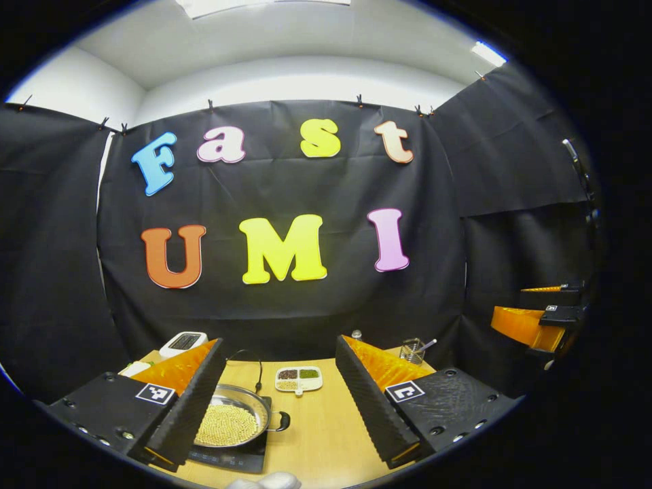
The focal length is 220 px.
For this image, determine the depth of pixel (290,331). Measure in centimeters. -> 78.1 centimeters from the camera.
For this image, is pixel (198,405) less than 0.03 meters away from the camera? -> No.
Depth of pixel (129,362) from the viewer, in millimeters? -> Close to 569 millimeters.
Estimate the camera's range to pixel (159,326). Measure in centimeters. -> I'd say 65.6 centimeters.
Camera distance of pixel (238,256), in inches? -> It's about 30.0 inches away.
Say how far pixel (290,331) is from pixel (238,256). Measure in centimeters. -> About 39.0 centimeters apart.
